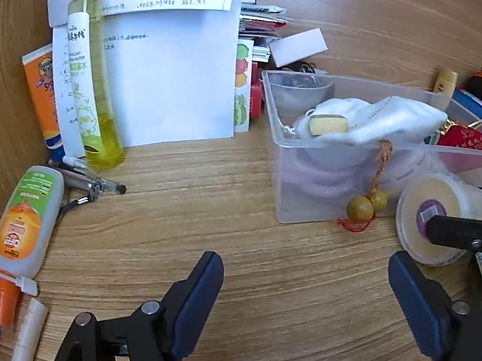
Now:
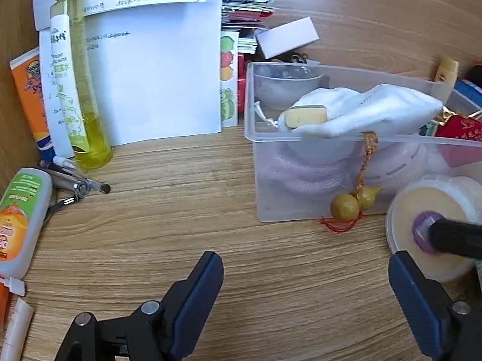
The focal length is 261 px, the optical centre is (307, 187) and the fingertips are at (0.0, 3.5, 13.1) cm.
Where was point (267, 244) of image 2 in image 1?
[287, 244]
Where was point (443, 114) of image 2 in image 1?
[444, 124]
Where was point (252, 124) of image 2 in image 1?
[279, 131]
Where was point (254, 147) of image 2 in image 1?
[279, 152]
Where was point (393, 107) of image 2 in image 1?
[405, 119]
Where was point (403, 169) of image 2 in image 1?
[411, 174]
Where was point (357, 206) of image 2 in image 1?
[372, 208]
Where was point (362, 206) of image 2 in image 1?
[375, 208]
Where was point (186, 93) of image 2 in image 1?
[201, 98]
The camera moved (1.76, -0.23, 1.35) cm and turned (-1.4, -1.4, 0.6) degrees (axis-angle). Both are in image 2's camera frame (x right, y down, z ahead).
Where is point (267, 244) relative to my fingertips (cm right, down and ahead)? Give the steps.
Match in image 1: (287, 244)
Lens distortion: small
Corrected for the turn = (287, 244) rotated by (1.4, 1.4, -0.6) degrees = (294, 237)
Parallax in x = 294 - 267 = 27 px
Pixels from centre = 294 - 307 = -13 px
Depth = (focal length × move right - pixels from centre × move ahead) / parallax = (261 × 1.76 - (-13) × 1.35) / 27 = (459.36 - (-17.55)) / 27 = 476.91 / 27 = 17.7 cm
Right of the camera ≈ -2.8 cm
Down from the camera ≈ 4.0 cm
Offset = (right, down, depth) - fingertips = (-2.8, 4.0, 17.7) - (0.0, 3.5, 13.1) = (-2.8, 0.5, 4.6) cm
Between the fingers? no
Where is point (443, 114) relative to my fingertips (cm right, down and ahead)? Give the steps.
Match in image 1: (444, 124)
Lens distortion: too large to triangulate
Depth ≈ 25.5 cm
Right of the camera ≈ 15.1 cm
Down from the camera ≈ -8.2 cm
Offset = (right, down, depth) - fingertips = (15.1, -8.2, 25.5) - (0.0, 3.5, 13.1) = (15.1, -11.7, 12.4) cm
Between the fingers? no
